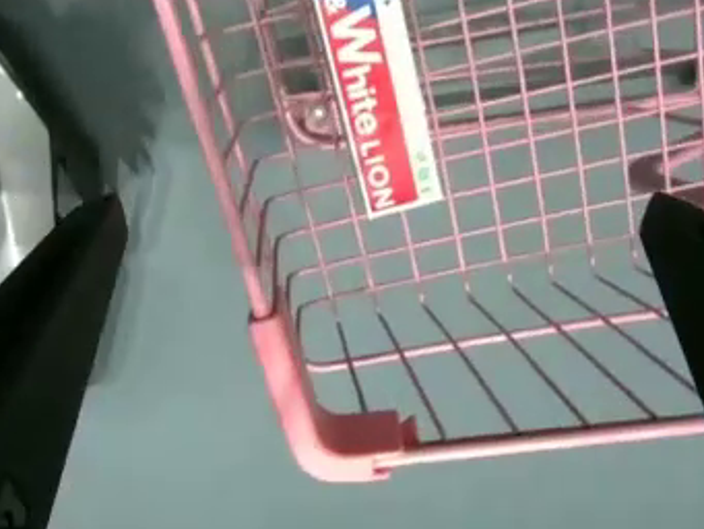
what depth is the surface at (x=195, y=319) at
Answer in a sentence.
From where the picture was taken, the surface at (x=195, y=319) is about 106.0 centimetres away.
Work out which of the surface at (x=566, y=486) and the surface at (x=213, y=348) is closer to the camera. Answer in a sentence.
In this photo, of the surface at (x=566, y=486) and the surface at (x=213, y=348), the one closer to the camera is the surface at (x=213, y=348).
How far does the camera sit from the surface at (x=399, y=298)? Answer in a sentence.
Along the camera's viewing axis, the surface at (x=399, y=298) is 101.2 centimetres out.
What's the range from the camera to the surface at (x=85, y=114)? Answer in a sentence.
The surface at (x=85, y=114) lies at roughly 90.8 centimetres from the camera.
